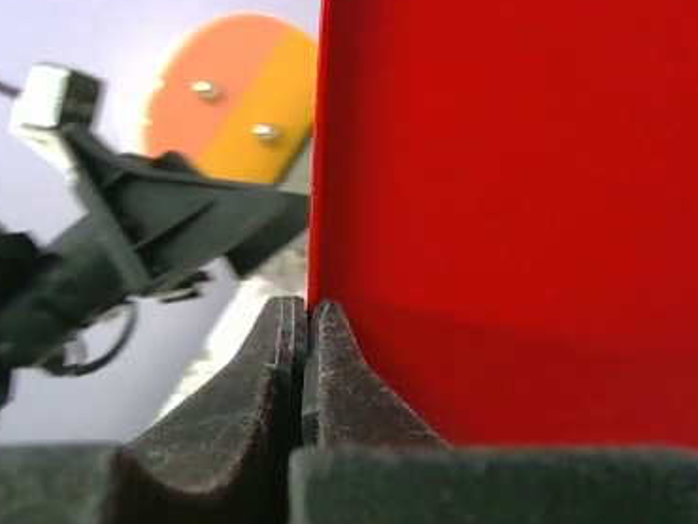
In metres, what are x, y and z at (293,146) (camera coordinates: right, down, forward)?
(-0.058, -0.122, 0.770)

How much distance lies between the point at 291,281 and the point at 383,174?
706 millimetres

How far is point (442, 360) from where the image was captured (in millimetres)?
155

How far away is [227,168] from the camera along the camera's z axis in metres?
0.75

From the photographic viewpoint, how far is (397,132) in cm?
14.2

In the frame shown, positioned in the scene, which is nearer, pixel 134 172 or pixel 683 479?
pixel 683 479

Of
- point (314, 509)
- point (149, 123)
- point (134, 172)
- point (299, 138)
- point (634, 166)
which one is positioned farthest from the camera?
point (299, 138)

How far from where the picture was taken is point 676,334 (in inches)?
6.09

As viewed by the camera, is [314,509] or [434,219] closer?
[314,509]

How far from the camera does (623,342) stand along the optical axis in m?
0.15

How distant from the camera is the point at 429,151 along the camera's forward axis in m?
0.14

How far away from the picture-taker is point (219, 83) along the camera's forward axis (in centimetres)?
72.6

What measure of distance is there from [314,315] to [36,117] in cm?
33.2

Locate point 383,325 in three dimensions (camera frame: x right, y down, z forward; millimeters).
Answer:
(7, 13, 153)

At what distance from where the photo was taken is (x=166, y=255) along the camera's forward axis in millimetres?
383

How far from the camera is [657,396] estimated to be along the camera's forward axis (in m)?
0.16

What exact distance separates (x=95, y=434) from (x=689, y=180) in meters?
0.89

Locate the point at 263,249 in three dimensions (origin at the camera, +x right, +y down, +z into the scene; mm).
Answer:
(-54, -8, 468)

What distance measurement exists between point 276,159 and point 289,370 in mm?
677

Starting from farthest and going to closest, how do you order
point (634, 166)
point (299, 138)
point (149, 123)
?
point (299, 138), point (149, 123), point (634, 166)

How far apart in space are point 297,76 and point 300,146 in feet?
0.24

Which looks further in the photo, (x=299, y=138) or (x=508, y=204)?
(x=299, y=138)

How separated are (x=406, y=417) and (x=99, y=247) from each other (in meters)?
0.35
